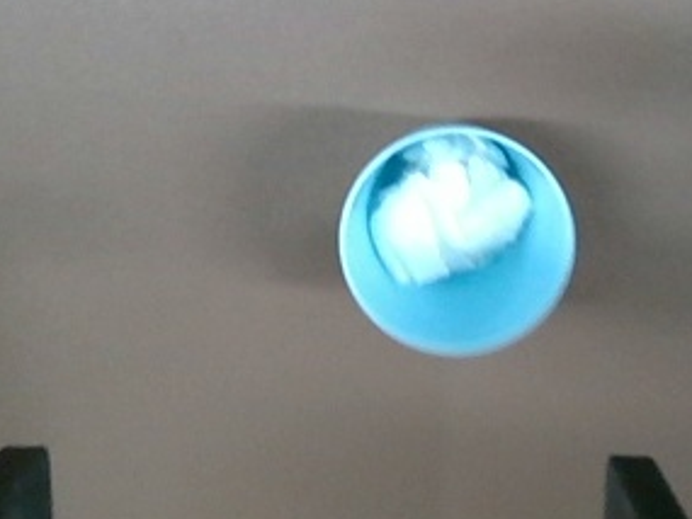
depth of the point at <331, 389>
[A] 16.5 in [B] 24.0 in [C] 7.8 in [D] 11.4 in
[A] 16.5 in
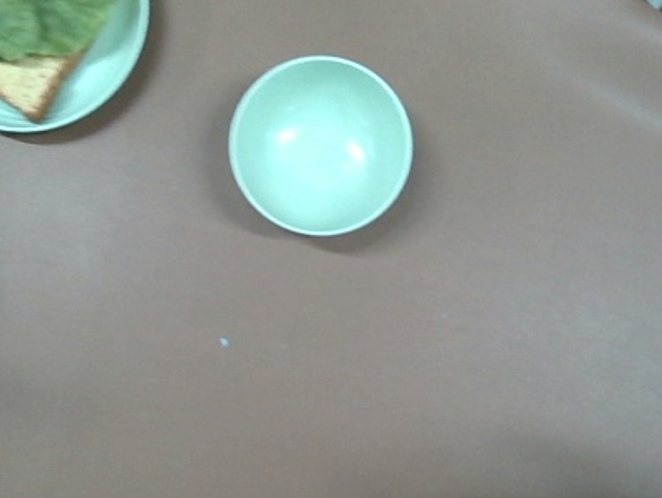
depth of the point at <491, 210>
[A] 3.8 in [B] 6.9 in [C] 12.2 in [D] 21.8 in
[D] 21.8 in
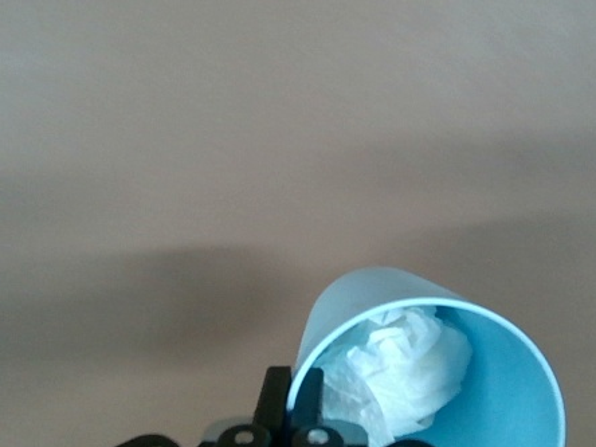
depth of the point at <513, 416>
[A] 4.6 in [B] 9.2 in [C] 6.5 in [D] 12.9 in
[C] 6.5 in
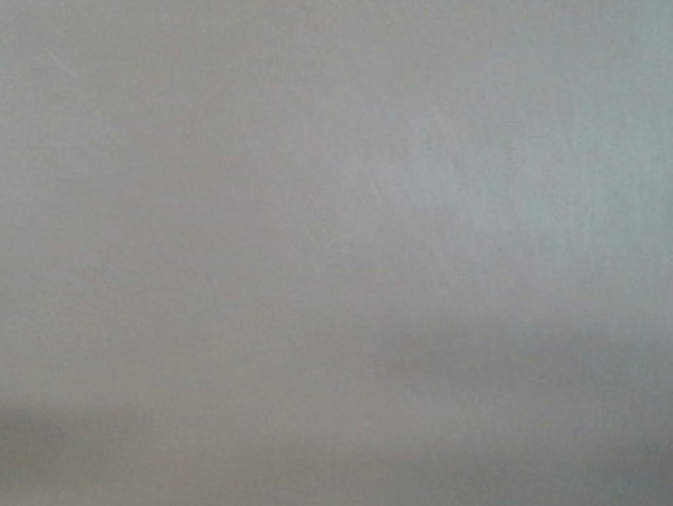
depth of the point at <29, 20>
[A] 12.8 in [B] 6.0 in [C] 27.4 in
[A] 12.8 in
